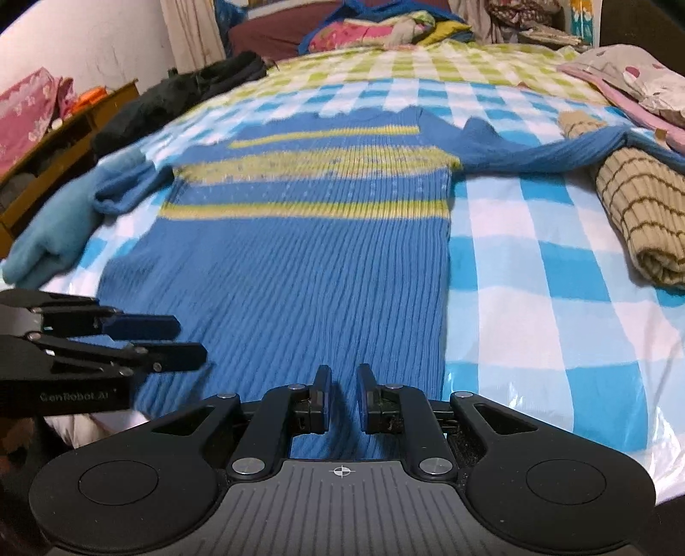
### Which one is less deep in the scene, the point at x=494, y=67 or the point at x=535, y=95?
The point at x=535, y=95

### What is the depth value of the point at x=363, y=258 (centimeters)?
23.3 cm

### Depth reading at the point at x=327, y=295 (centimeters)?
21.7 cm

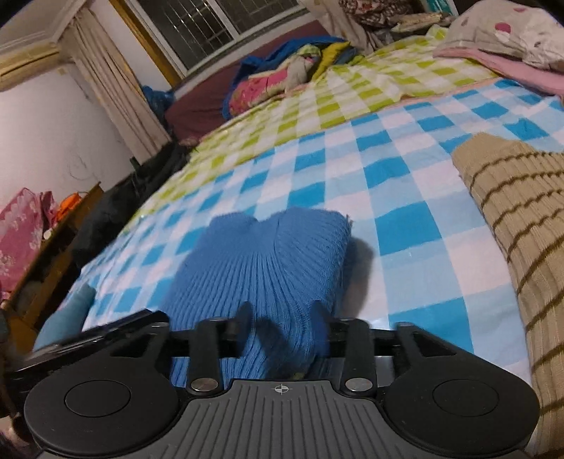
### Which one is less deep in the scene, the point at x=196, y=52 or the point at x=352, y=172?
The point at x=352, y=172

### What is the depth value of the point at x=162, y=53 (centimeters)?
185.8 cm

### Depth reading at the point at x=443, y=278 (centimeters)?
16.8 cm

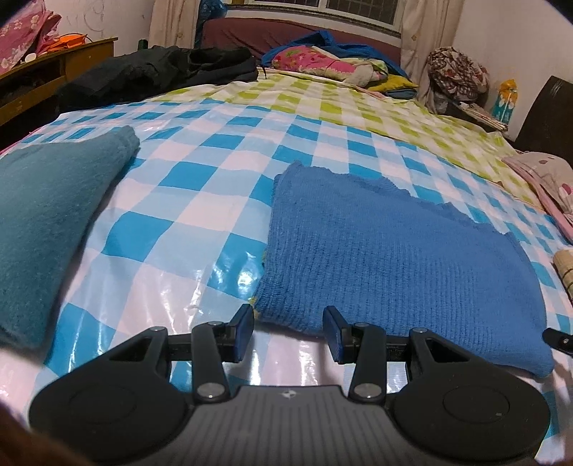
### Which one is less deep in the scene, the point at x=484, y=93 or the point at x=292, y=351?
The point at x=292, y=351

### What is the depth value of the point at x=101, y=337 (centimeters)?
14.8 cm

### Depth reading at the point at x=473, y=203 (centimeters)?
41.0 cm

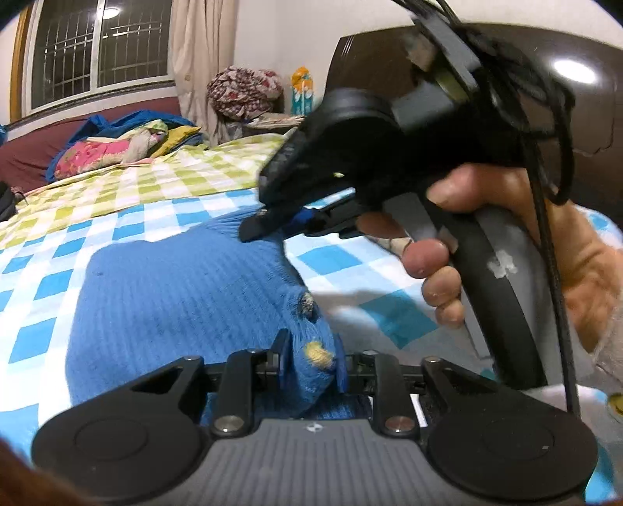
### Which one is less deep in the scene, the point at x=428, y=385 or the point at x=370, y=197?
The point at x=428, y=385

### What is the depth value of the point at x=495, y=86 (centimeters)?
7.5 cm

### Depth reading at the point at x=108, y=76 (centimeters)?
143.8 cm

